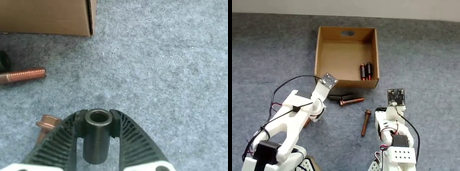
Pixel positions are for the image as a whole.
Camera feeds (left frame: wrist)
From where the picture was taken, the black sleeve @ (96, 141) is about one hundred eleven millimetres away.
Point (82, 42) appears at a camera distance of one hundred seventy-one millimetres.
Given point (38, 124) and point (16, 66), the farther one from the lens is point (16, 66).
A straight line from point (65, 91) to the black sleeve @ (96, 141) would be sixty-three millimetres long.
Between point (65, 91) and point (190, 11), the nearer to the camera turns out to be point (65, 91).
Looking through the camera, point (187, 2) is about one hundred eighty-nine millimetres away.
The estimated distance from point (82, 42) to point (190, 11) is one hundred twenty-one millimetres.
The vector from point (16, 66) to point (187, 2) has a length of one hundred eighty-eight millimetres.
